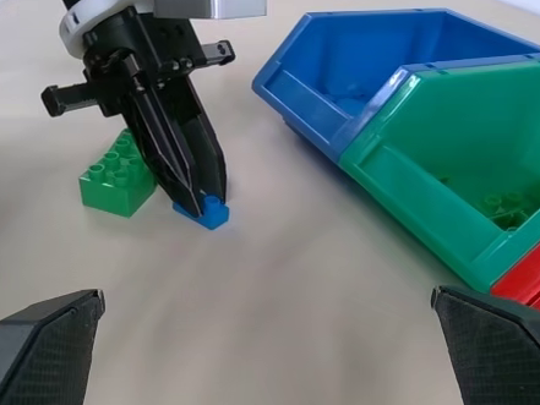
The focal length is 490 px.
Sweeping the green block at (x=116, y=185) closer to the small blue block at (x=218, y=212): fingers go on which side of the green block at (x=116, y=185), left or right, in the camera view?
(A) right
(B) left
-> B
Tallying items from right to left across the image, does the small blue block at (x=218, y=212) get tallied before the green block at (x=116, y=185)?
(A) no
(B) yes
-> B
